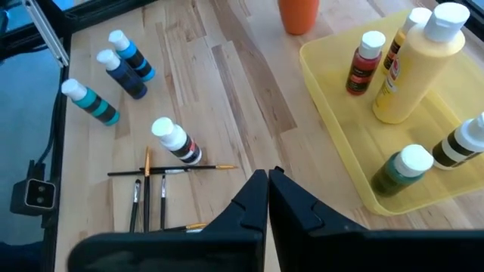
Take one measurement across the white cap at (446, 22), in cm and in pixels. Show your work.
Real size ≈ 2.7 cm
Endpoints: (432, 13), (459, 30)
Size in pixels = √((459 − 432)² + (30 − 13)²) = 32 px
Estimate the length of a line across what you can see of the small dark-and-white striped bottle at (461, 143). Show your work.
Real size ≈ 3.6 cm
Endpoints: (454, 130), (470, 159)
Size in pixels = √((470 − 454)² + (159 − 130)²) = 33 px
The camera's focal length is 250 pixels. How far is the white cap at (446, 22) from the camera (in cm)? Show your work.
Depth = focal length × real size / size in pixels = 250 × 2.7 / 32 = 21.1 cm
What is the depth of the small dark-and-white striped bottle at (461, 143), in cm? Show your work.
Depth = focal length × real size / size in pixels = 250 × 3.6 / 33 = 27.3 cm
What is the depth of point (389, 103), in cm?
31.5
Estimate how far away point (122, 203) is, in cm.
37.4
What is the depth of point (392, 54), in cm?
35.5
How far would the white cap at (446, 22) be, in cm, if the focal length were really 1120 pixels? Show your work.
Depth = focal length × real size / size in pixels = 1120 × 2.7 / 32 = 94.5 cm
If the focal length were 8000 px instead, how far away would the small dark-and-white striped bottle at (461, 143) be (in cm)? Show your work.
Depth = focal length × real size / size in pixels = 8000 × 3.6 / 33 = 872.7 cm
